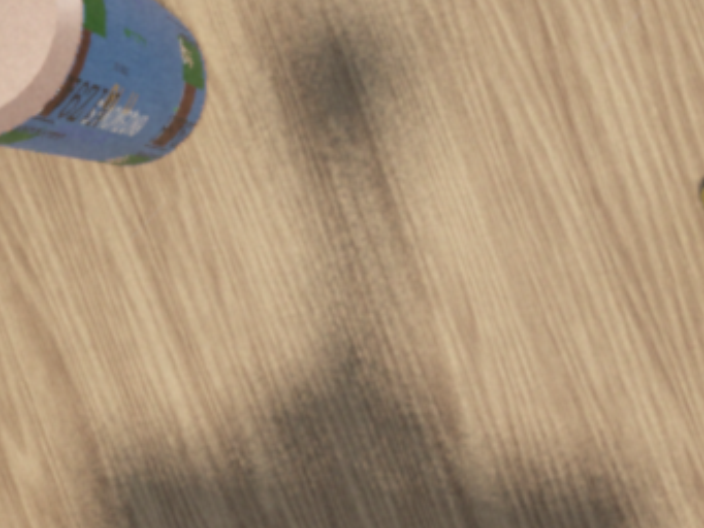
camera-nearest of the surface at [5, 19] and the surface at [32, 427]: surface at [5, 19]
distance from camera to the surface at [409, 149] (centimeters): 35.4
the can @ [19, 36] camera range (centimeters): 22.5
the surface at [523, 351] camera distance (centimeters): 35.4
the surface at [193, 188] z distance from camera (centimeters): 36.0
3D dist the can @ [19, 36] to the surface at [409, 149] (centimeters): 15.5
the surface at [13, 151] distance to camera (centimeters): 36.4
